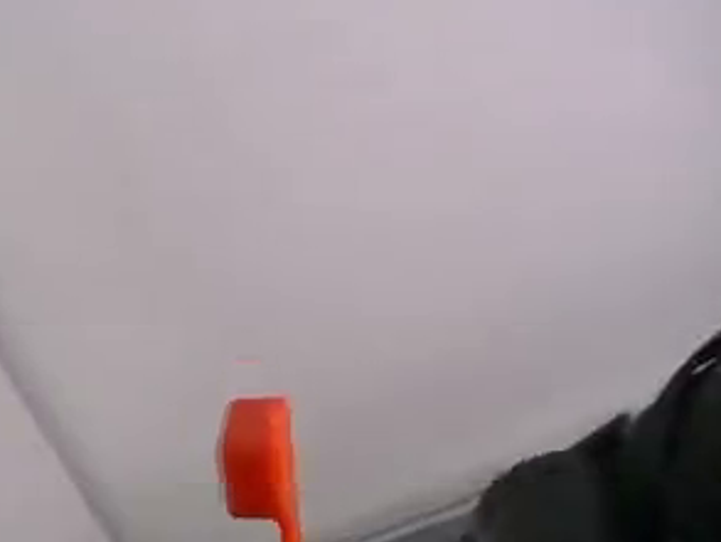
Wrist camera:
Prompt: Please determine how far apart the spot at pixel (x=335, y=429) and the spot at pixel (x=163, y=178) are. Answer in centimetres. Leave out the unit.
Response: 31.1

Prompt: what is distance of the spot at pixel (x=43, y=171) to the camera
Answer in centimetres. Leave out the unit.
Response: 92.0

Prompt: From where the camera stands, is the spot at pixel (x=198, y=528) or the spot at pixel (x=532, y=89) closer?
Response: spot at pixel (x=532, y=89)

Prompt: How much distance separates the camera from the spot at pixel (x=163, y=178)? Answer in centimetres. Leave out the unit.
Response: 91.8

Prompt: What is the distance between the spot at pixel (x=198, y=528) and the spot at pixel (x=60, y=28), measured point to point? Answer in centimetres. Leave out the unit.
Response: 53.8

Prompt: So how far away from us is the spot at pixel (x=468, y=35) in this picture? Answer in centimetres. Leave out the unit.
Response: 87.0

